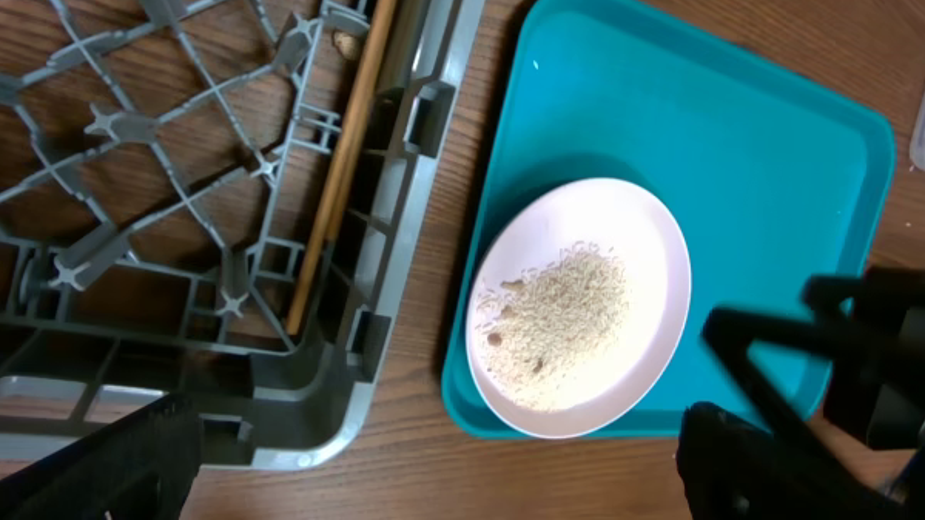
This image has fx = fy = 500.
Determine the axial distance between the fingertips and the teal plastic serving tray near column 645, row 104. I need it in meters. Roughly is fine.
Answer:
0.29 meters
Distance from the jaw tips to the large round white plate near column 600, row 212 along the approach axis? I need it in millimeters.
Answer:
251 millimeters
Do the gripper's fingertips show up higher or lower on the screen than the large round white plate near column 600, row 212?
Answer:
Lower
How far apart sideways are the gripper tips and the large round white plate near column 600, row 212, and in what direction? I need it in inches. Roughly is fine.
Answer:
Right 4 inches
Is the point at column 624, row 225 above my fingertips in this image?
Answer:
Yes
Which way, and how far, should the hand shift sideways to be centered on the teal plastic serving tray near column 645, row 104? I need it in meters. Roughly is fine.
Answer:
Right 0.14 meters
